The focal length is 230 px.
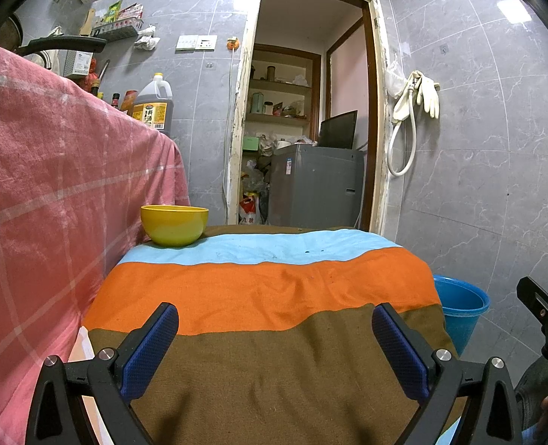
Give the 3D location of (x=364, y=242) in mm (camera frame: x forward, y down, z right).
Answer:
(436, 38, 181)

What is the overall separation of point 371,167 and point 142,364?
1.230 meters

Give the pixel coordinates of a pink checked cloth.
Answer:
[46,172]

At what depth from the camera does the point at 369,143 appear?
3.654ft

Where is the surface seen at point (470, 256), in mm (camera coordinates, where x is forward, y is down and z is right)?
(625, 113, 740)

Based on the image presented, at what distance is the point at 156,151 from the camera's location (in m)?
0.500

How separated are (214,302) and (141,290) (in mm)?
90

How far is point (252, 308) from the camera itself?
0.729 feet

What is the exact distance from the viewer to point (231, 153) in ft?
2.872

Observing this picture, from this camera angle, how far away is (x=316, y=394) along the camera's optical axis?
0.123m

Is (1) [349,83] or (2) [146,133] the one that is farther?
(1) [349,83]

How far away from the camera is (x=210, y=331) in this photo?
0.601ft

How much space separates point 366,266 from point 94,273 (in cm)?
39.9

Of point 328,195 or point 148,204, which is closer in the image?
point 148,204

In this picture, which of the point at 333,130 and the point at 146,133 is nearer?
the point at 146,133

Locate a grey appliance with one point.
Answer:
(317, 184)

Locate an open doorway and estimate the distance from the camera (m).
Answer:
(309,116), 2.155 m

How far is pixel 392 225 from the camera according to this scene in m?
1.079

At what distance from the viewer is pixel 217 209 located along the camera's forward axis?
2.957ft

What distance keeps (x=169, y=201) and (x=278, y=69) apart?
7.021 feet
